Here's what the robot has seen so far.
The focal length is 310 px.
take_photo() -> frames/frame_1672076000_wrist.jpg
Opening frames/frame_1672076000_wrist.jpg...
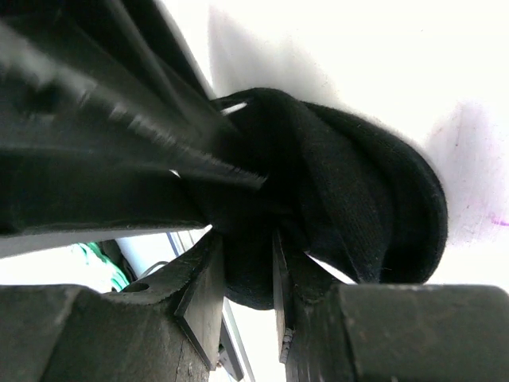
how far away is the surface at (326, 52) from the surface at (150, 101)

~6 centimetres

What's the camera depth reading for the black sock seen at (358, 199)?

~10 centimetres

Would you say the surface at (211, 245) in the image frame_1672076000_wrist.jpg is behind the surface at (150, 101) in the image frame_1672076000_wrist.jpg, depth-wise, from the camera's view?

yep

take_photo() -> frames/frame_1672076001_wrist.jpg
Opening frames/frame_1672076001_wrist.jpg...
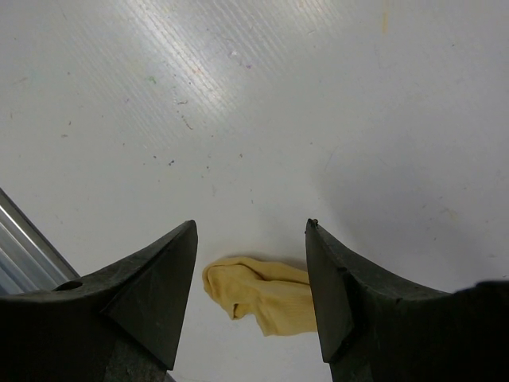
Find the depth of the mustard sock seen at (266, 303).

~28 centimetres

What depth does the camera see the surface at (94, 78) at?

~26 centimetres

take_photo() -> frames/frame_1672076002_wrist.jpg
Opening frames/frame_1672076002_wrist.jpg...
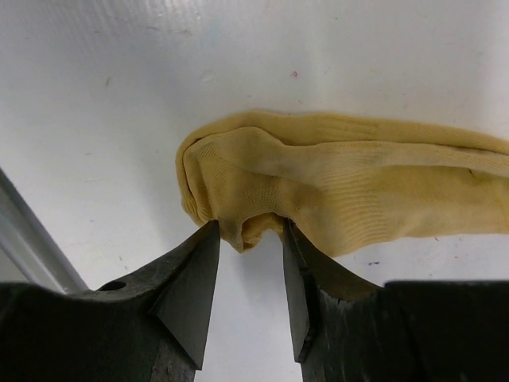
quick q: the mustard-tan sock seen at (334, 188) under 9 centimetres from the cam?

nope

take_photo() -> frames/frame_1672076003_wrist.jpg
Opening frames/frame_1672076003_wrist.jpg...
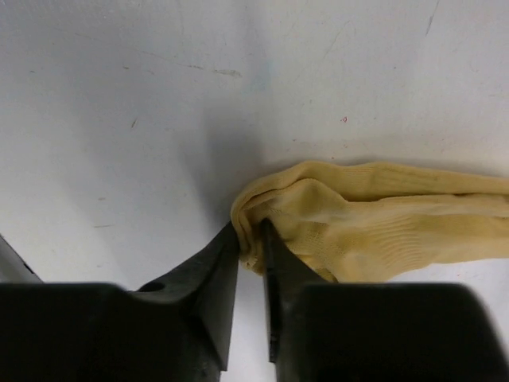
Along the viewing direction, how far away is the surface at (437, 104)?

~13 centimetres

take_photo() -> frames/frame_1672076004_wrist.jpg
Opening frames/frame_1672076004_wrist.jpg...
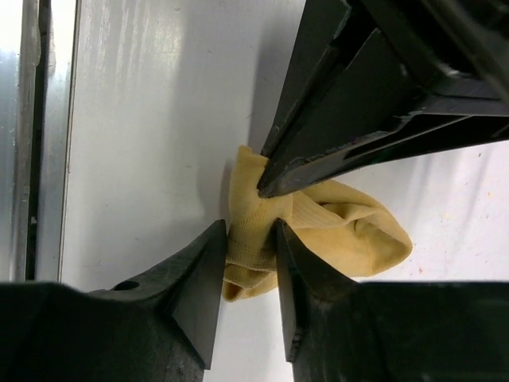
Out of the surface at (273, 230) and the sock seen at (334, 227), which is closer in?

the surface at (273, 230)

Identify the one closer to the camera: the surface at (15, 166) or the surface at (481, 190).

the surface at (15, 166)

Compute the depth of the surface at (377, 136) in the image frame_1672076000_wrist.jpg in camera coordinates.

~10 centimetres

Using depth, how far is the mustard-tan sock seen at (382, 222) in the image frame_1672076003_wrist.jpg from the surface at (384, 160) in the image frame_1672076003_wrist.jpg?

~3 centimetres

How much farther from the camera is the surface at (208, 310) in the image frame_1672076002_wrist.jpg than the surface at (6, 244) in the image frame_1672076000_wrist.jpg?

4 centimetres

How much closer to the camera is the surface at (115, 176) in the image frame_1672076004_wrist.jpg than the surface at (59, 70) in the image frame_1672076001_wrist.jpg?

13 centimetres

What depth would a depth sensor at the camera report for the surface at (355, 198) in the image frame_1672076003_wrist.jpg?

~14 centimetres

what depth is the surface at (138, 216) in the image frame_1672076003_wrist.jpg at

~14 centimetres

